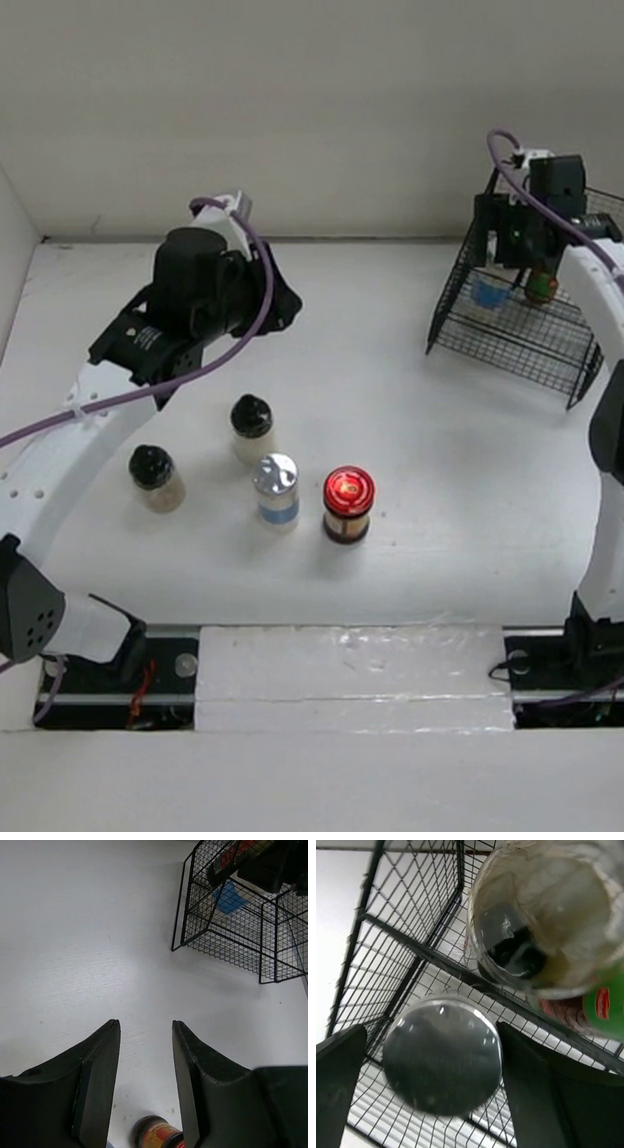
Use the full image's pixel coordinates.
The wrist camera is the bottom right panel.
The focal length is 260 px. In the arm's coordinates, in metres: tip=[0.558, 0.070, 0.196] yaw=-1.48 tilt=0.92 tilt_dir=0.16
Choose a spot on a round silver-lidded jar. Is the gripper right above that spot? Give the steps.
Round silver-lidded jar: pixel (442, 1065)
Where the gripper would land: (429, 1028)
Gap right in the image ≈ 0.010 m
Gap up in the image ≈ -0.014 m
Image right, in the arm's axes = (cos(yaw), sin(yaw)) = (cos(-1.48), sin(-1.48)) = (0.091, -0.996)
Image up, in the arm's axes = (-sin(yaw), cos(yaw)) = (0.996, 0.091)
Move = gap right × image right + gap up × image up = 0.010 × (0.091, -0.996) + (-0.014) × (0.996, 0.091) = (-0.013, -0.011) m
Goal = tip + move = (0.558, 0.070) + (-0.013, -0.011) = (0.545, 0.059) m
Distance to move = √((-0.013)² + (-0.011)²) = 0.017 m
Lined up (within 0.02 m)? 0.017 < 0.02, so yes
